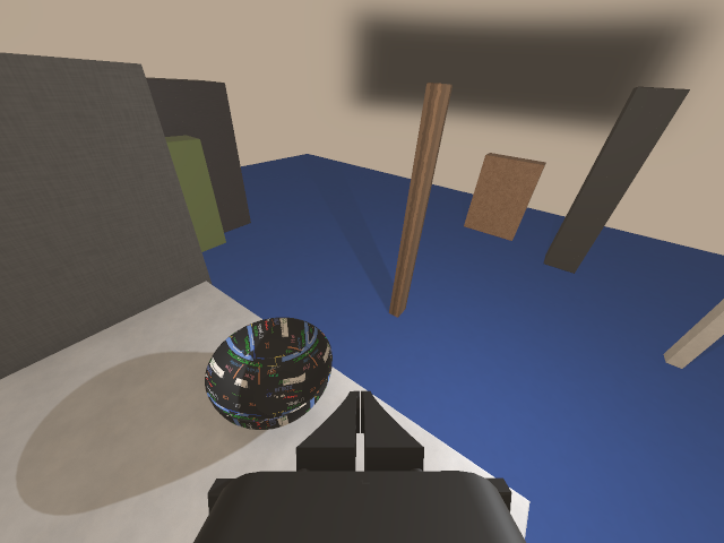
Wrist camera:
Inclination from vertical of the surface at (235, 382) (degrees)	42°
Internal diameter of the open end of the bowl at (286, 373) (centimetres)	17.7 cm
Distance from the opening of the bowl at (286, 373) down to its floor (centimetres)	8.3 cm
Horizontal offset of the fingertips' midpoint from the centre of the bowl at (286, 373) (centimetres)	21.8 cm
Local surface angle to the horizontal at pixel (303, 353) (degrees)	50°
